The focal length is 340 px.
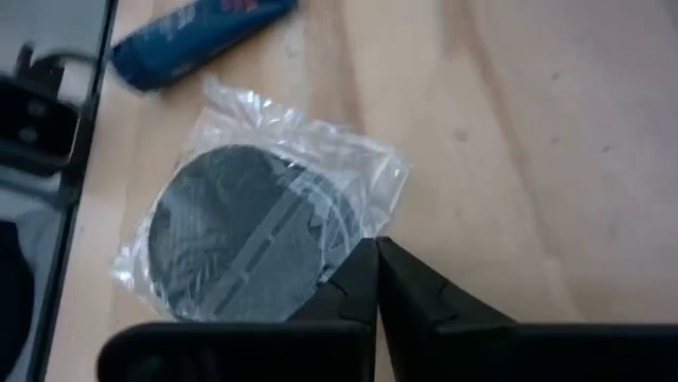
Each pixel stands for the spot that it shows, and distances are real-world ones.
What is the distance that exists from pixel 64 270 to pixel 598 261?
9.62 inches

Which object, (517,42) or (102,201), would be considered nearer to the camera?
(517,42)

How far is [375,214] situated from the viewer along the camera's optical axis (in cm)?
11.4

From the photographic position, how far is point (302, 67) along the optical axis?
5.91 inches

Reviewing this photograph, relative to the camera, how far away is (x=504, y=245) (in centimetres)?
9.4

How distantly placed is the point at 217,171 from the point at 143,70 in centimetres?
7.8

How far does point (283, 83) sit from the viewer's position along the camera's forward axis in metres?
0.153

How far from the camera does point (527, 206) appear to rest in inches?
3.73

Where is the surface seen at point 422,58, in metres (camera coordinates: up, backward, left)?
(0.049, -0.124, -0.030)

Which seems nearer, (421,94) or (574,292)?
(574,292)

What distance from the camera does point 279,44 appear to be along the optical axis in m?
0.162

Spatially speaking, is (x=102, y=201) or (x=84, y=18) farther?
(x=84, y=18)

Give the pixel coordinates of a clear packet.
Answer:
[254,222]

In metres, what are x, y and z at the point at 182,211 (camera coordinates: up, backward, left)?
(-0.008, -0.144, 0.067)

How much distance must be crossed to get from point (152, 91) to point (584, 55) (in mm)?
211

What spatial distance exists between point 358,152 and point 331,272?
0.043m

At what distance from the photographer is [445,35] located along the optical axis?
0.122 meters

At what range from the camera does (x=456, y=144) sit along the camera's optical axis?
0.358 feet
